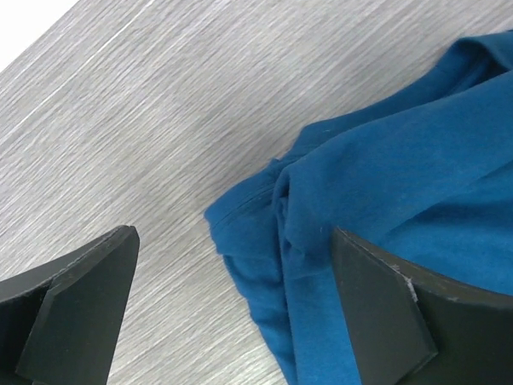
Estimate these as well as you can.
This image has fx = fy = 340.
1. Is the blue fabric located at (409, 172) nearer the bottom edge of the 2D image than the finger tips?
nope
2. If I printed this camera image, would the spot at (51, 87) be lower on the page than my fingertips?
nope
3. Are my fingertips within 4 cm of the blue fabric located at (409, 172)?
nope
